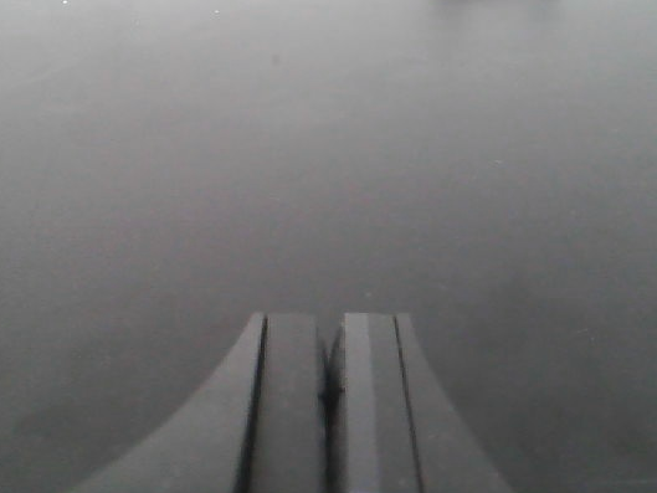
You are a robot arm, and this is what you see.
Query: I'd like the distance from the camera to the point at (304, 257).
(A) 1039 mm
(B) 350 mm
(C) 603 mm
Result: (B) 350 mm
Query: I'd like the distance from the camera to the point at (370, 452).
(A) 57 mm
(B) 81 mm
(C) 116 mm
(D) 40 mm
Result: (B) 81 mm
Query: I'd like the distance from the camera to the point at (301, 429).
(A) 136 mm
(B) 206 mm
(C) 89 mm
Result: (C) 89 mm
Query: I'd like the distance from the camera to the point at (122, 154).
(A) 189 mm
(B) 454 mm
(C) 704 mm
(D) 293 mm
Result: (B) 454 mm
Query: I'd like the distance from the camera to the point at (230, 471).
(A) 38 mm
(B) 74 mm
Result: (B) 74 mm
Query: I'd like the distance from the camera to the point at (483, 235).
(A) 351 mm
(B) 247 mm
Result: (A) 351 mm
